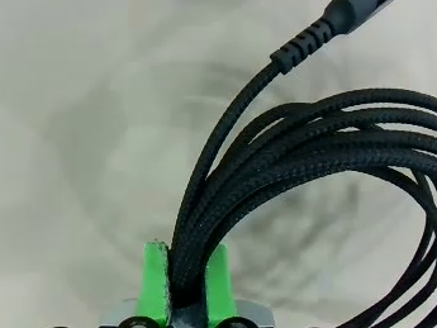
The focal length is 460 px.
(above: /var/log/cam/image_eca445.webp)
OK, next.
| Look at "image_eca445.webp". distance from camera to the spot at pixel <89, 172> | 18cm |
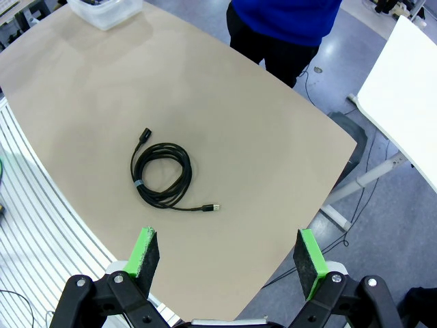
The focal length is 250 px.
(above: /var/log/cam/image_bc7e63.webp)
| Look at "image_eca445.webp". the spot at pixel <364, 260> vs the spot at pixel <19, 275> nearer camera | The spot at pixel <19, 275> |
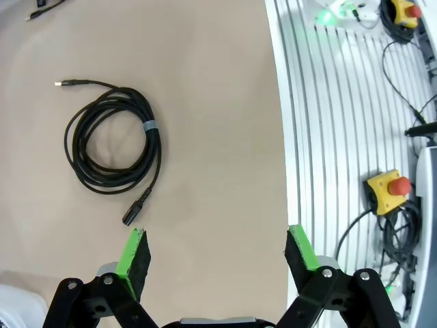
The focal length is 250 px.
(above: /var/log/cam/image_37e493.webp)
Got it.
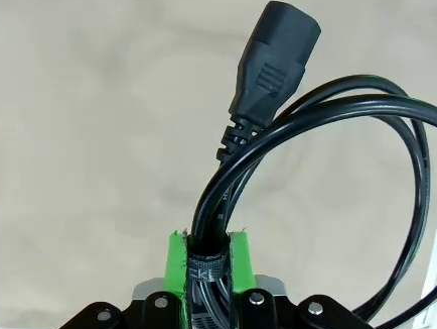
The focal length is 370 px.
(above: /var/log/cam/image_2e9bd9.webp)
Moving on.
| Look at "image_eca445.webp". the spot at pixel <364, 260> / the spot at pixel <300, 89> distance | 10cm |
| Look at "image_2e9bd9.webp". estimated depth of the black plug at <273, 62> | 12cm |
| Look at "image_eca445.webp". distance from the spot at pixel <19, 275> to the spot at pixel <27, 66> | 10cm |
